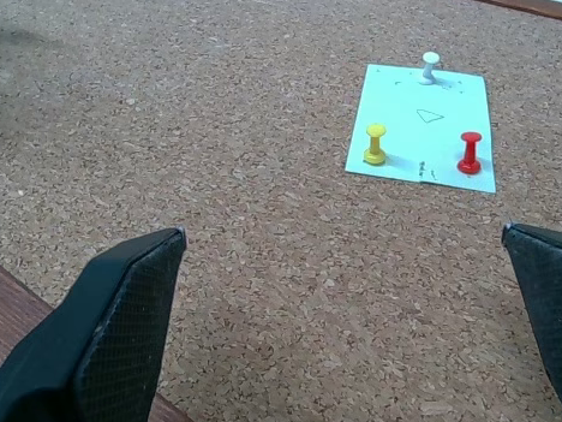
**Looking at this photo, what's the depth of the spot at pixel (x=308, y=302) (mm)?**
Somewhere near 126 mm.

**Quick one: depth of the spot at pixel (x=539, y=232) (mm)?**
90 mm, roughly.

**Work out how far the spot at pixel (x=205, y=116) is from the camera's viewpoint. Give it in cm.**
It's roughly 18.6 cm from the lens.

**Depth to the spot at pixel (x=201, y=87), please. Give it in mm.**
Its depth is about 200 mm.

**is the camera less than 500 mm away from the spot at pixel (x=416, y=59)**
Yes.

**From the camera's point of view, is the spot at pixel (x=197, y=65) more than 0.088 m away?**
Yes.

